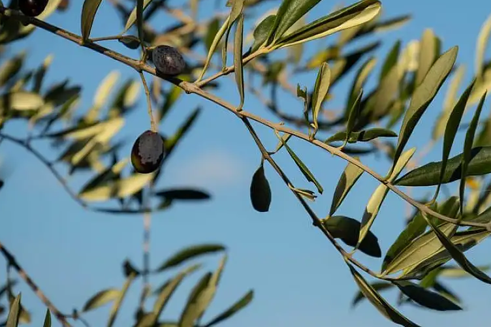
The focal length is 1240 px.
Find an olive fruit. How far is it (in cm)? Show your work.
Location: (147, 153)
Opposite edges: (142, 173), (153, 131)
Apparent span = √((153 − 142)² + (173 − 131)²) = 43 px
Actual span ≈ 2.1 cm
Distance = focal length × actual span ÷ apparent span = 1240 × 2.1 ÷ 43 = 60.6 cm
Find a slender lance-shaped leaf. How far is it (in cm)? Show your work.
Location: (452, 136)
Opposite edges: (435, 200), (471, 82)
Apparent span = √((471 − 435)² + (200 − 82)²) = 123 px
Actual span ≈ 4.9 cm
Distance = focal length × actual span ÷ apparent span = 1240 × 4.9 ÷ 123 = 49.4 cm
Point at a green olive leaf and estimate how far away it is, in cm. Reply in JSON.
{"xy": [91, 9], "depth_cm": 54.6}
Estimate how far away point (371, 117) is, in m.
0.780
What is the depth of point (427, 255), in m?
0.522
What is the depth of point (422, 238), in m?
0.526
